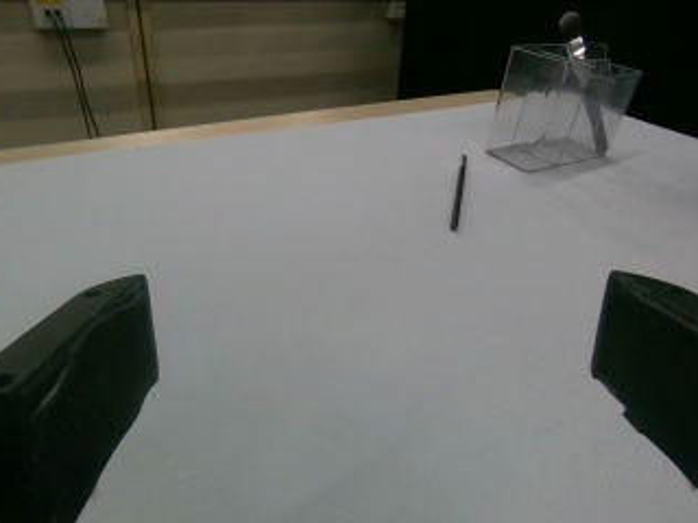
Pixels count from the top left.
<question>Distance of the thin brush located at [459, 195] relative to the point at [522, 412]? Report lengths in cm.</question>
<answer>20.9 cm</answer>
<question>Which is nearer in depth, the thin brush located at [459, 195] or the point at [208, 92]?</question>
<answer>the thin brush located at [459, 195]</answer>
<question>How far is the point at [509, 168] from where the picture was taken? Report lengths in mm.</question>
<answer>456 mm</answer>
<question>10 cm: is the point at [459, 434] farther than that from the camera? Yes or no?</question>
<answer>yes</answer>
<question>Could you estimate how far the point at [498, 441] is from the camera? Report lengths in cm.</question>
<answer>20.4 cm</answer>
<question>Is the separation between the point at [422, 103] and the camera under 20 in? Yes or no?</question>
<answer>no</answer>
